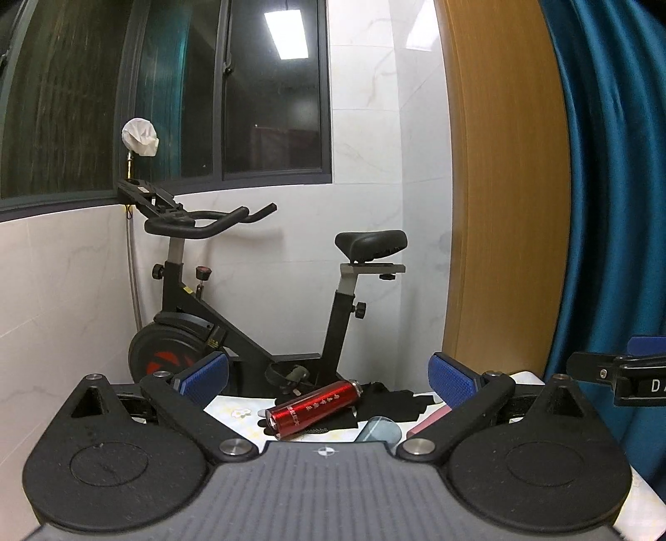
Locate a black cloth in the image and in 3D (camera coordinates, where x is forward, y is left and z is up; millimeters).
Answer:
(387, 402), at (629, -121, -262)

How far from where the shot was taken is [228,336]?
3.320 feet

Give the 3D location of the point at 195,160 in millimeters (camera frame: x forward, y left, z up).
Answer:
(1261, 628, 558)

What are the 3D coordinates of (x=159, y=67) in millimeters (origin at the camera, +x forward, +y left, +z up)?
(1132, 885, 1100)

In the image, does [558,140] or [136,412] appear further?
[558,140]

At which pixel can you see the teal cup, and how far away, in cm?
(379,429), 47.3 cm

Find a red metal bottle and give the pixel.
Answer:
(314, 408)

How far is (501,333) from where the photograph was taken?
66.1 cm

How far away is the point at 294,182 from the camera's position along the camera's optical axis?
3.871 ft

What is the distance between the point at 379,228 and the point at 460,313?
633mm

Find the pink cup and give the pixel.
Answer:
[429, 423]

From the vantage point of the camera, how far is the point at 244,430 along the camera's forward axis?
55.1 centimetres

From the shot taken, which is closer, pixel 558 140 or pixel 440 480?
pixel 440 480

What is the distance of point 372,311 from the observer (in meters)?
1.291

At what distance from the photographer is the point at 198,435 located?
6.1cm

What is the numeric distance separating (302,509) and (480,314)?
0.698 meters

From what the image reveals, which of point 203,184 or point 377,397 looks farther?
point 203,184

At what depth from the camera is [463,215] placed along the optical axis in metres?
0.598

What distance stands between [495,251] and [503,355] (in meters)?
0.267

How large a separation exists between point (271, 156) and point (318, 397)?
102.5cm

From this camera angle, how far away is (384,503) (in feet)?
0.144

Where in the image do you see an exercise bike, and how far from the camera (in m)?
[236,338], 1.012 m
